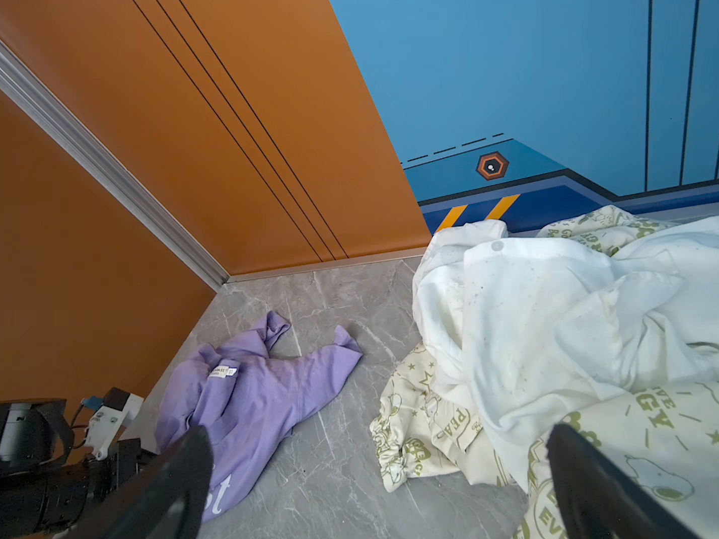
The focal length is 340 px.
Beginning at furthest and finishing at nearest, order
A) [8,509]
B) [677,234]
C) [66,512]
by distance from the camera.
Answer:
[66,512]
[8,509]
[677,234]

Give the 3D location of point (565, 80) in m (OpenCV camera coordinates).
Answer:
(0.250, -0.215, 0.382)

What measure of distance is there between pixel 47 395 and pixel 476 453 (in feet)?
2.529

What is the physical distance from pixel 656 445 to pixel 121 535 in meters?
0.278

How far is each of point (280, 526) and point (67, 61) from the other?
2.512 feet

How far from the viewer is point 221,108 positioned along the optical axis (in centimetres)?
57.0

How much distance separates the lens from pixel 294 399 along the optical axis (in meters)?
0.500

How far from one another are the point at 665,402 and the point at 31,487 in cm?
57.8

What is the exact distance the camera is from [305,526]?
410mm

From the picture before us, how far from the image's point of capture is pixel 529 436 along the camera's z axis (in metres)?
0.268

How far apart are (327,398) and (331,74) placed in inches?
17.03

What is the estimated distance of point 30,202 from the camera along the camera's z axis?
2.155 feet

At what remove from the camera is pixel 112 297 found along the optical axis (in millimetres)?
761

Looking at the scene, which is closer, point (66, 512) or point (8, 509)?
point (8, 509)

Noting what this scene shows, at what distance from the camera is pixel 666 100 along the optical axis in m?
0.364

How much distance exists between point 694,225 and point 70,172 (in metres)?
0.996

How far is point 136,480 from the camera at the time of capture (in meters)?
0.079

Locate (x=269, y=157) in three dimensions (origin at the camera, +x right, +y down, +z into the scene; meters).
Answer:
(-0.162, -0.191, 0.615)

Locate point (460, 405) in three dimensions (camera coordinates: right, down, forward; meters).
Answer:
(0.102, 0.126, 0.339)

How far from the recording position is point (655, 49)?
1.099ft

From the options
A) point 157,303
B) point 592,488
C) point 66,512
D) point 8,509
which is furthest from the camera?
point 157,303

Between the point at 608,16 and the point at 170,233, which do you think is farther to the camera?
the point at 170,233

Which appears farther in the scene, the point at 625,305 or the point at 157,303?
the point at 157,303
